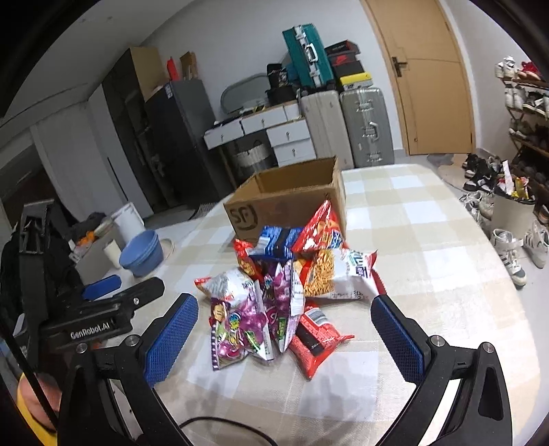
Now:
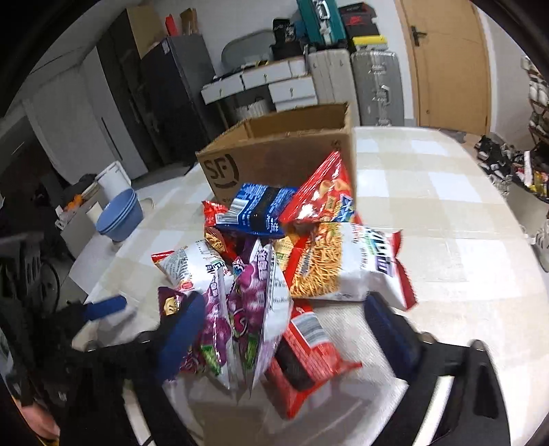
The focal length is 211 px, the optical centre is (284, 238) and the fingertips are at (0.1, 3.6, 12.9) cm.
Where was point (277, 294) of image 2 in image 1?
[296, 289]
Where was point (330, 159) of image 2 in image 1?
[323, 206]
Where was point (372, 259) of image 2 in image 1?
[353, 268]
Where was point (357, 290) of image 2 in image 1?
[346, 289]
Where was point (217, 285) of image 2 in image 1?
[254, 293]
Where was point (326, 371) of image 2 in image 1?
[330, 339]
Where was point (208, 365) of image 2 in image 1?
[250, 344]
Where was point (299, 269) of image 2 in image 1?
[307, 279]
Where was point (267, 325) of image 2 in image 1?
[292, 308]
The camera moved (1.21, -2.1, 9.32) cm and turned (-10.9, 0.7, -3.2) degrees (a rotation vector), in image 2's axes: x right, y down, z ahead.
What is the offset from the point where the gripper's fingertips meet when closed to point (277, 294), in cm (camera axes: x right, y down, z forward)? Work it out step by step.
Match in image 1: (296, 289)
Lens distortion: small
With the camera's turn undone = (296, 289) rotated by (10.9, -0.7, 3.2) degrees = (291, 248)
Parallax in y = 248 - 294 = -46 px
Pixels from centre = 248 - 238 = 10 px
Depth = (focal length * move down - pixels from centre * move ahead) / parallax = (211 * (-2.1) - 10 * 9.32) / (-46) = (-443.1 - 93.2) / (-46) = -536.3 / (-46) = 11.7 cm
Right of the camera = (x - centre x) * depth / focal length = (277 - 284) * 11.7 / 211 = -0.4 cm
Down from the camera = (y - centre y) * depth / focal length = (294 - 238) * 11.7 / 211 = 3.1 cm
Offset = (right, down, depth) - fingertips = (-0.4, 3.1, 11.7) - (0.1, 3.6, 12.9) = (-0.5, -0.5, -1.2) cm
Between the fingers? yes
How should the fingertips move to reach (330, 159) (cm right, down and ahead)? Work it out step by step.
Match in image 1: (323, 206)
Lens distortion: small
With the camera's turn undone = (323, 206) rotated by (10.9, -0.7, 3.2) degrees = (325, 166)
Parallax in y = 166 - 159 = 7 px, too small to triangulate
Estimated depth ≈ 18.5 cm
Right of the camera ≈ 4.4 cm
Down from the camera ≈ -7.4 cm
Offset = (right, down, depth) - fingertips = (4.4, -7.4, 18.5) - (0.1, 3.6, 12.9) = (4.3, -11.0, 5.6) cm
Between the fingers? no
